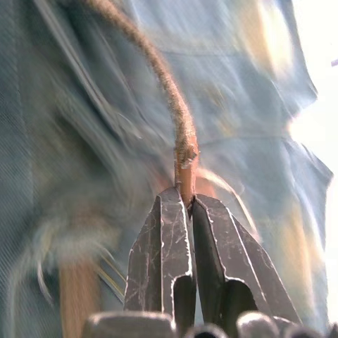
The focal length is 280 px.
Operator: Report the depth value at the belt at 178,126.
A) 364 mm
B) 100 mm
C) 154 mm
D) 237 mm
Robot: B
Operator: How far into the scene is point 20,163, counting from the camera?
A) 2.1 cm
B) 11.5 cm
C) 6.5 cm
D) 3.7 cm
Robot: B
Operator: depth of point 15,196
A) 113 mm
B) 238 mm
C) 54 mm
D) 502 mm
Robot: A
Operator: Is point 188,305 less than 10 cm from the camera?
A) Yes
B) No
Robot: A
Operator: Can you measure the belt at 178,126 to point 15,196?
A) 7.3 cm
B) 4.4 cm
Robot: A
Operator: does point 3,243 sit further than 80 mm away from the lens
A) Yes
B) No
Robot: A
